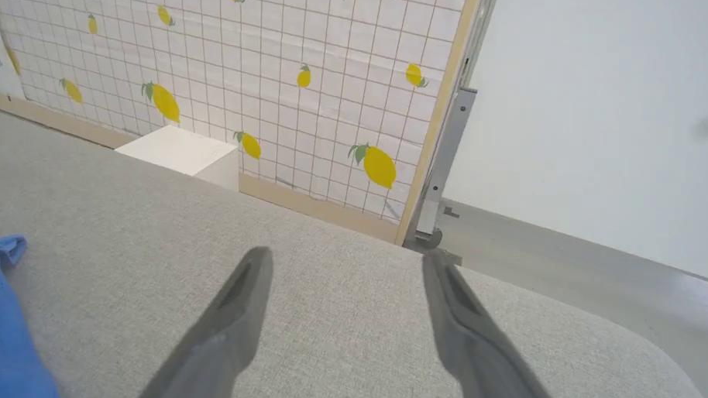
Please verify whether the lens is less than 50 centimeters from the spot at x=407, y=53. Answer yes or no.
No.
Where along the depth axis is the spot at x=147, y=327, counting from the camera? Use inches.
10.0
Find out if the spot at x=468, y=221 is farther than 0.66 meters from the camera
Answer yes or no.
Yes.
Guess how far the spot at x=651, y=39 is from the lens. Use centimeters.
76.6
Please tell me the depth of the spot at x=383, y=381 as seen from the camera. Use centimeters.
25.3
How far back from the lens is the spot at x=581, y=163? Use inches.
36.1
